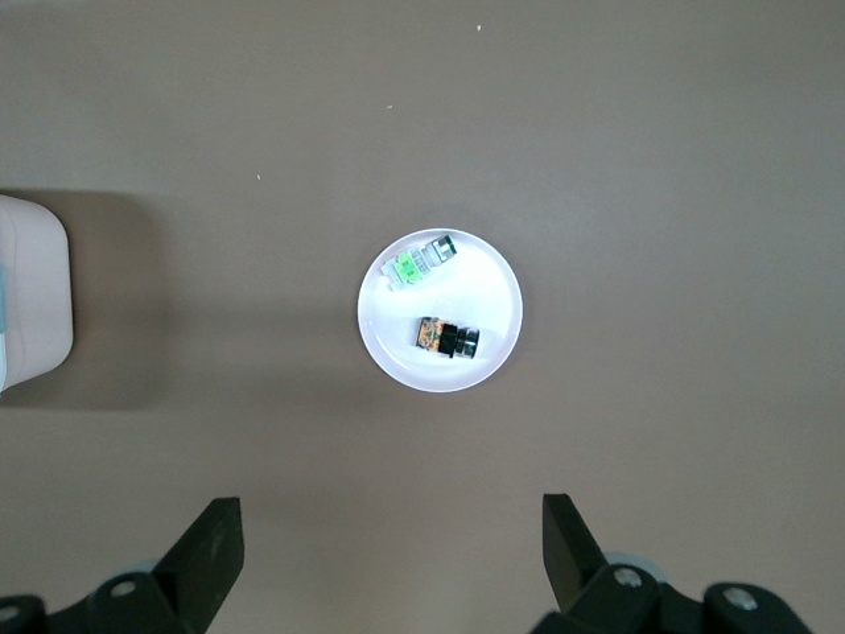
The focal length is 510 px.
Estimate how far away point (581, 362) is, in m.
0.592
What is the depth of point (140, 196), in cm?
58.1
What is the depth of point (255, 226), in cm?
58.2
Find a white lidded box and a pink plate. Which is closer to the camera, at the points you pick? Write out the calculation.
White lidded box: at (31, 297), depth: about 50.9 cm
Pink plate: at (395, 352), depth: about 58.6 cm
Compare the depths: 50.9 < 58.6
Closer: white lidded box
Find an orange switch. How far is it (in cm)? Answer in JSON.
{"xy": [446, 338], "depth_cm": 55.9}
